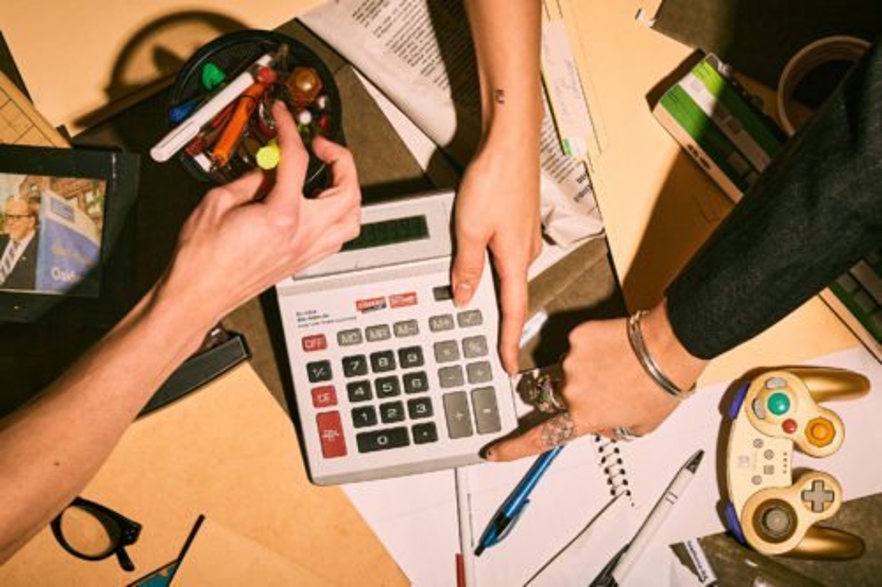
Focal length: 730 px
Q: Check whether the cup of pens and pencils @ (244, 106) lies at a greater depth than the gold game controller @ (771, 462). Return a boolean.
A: false
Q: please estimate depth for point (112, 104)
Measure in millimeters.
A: 573 mm
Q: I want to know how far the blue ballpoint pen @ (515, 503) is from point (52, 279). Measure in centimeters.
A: 38.7 cm
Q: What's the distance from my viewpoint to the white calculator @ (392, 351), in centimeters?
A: 52.5 cm
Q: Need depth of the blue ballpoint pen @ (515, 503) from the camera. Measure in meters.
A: 0.567 m
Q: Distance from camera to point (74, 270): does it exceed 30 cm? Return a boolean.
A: true
